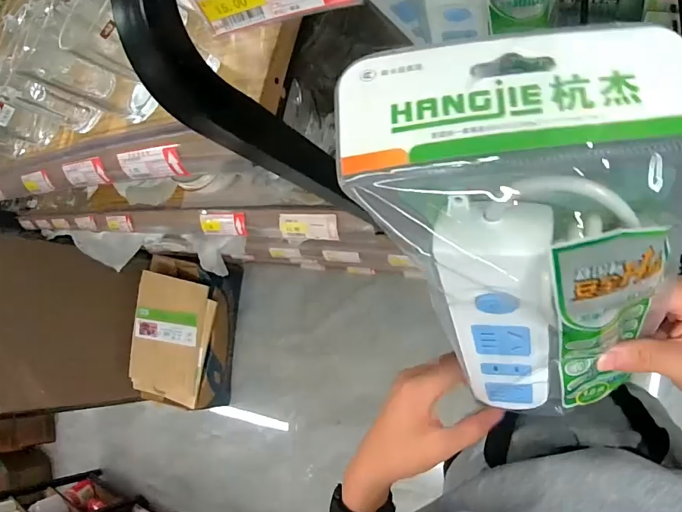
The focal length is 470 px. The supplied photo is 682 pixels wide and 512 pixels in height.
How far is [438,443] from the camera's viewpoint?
0.312 meters

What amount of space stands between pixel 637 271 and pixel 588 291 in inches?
0.85

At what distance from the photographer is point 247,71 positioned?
1.177ft

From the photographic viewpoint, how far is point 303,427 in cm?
150.0

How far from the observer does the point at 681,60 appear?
0.126 metres

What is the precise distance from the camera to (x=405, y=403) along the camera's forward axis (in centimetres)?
32.2

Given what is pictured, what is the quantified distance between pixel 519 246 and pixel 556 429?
0.348 meters

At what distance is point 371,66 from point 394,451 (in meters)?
0.261

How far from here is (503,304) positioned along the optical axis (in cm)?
20.6

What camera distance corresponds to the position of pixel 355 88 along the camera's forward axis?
183 mm

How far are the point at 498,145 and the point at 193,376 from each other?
153.3cm

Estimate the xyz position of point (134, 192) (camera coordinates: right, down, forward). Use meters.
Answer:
(-0.352, -0.107, 0.727)

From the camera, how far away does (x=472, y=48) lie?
165 mm

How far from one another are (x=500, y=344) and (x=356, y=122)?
5.43 inches

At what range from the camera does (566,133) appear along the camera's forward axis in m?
0.146

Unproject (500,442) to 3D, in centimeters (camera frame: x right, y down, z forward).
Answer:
(15.1, 18.5, 41.9)

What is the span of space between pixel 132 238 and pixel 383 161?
1.035 meters

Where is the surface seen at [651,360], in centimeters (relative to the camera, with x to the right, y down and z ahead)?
(17.3, 5.9, 21.8)
